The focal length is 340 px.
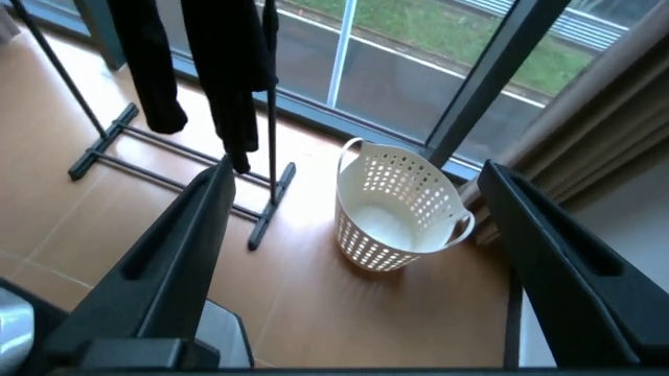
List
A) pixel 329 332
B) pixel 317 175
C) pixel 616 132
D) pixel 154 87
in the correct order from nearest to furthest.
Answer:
pixel 154 87 → pixel 616 132 → pixel 329 332 → pixel 317 175

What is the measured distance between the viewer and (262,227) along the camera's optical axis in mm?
1248

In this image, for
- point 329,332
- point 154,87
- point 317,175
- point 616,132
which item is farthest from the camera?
point 317,175

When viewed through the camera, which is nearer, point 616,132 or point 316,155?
point 616,132

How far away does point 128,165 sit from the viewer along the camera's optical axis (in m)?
1.32

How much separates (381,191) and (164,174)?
867 millimetres

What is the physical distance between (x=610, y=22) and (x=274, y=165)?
101.1 centimetres

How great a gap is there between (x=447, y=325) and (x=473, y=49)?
967 millimetres

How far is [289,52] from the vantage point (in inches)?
56.04

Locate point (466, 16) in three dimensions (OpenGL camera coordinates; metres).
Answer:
(0.432, 0.555, -1.079)

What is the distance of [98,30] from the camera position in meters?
1.44

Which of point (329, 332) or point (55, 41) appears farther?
point (55, 41)

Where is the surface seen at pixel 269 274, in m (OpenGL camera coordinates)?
(-0.223, -0.303, -1.180)

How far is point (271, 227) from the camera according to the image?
127.8 centimetres

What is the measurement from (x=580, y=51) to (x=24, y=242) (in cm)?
184.1

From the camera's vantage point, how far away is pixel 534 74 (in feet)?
3.48

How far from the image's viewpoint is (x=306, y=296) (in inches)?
45.72

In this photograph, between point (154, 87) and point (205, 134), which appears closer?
point (154, 87)

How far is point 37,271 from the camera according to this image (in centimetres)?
106.4

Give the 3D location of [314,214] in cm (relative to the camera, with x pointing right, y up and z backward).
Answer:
(-7.4, -10.6, -133.7)

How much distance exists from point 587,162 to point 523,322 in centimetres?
57.8

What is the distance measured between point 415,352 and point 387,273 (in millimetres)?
279

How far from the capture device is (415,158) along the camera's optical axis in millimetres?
1173
